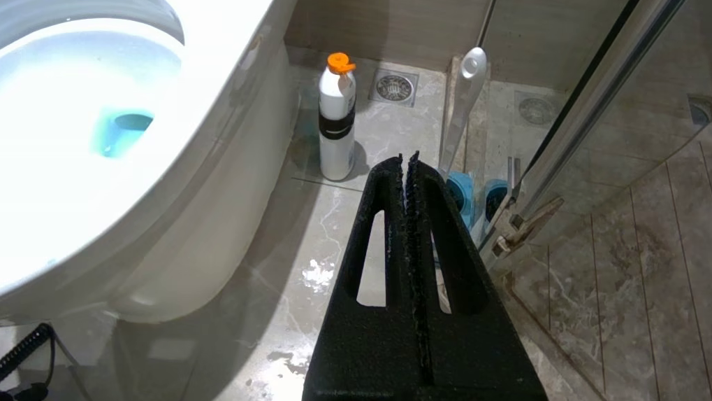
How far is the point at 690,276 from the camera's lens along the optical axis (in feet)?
2.592

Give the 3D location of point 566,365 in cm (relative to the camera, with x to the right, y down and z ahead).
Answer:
(32.6, 25.5, 69.0)

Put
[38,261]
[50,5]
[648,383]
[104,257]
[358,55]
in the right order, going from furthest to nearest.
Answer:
[358,55] → [648,383] → [50,5] → [104,257] → [38,261]

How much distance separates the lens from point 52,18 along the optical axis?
1.810ft

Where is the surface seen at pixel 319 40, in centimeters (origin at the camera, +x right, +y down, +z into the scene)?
(-8.4, -36.9, 103.3)

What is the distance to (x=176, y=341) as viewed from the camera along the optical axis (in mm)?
711

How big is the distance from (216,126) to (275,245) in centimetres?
37.5

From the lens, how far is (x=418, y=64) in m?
1.040

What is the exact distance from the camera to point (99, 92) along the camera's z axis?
0.615 metres

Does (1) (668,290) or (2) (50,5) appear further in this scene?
(1) (668,290)

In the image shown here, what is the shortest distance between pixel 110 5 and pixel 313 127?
1.475ft

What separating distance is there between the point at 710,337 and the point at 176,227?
0.842 metres

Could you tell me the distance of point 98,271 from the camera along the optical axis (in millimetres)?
391

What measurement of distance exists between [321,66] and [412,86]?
0.212 metres

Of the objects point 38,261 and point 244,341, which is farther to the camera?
point 244,341

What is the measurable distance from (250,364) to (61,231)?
419mm

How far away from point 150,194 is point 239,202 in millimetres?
346

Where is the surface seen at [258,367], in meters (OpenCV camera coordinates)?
(-0.151, 0.256, 0.693)

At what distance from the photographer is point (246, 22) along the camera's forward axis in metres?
0.490

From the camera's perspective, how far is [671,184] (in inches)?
35.20

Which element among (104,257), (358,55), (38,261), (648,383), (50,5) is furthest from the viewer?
(358,55)

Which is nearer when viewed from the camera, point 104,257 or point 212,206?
point 104,257

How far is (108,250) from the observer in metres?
0.376
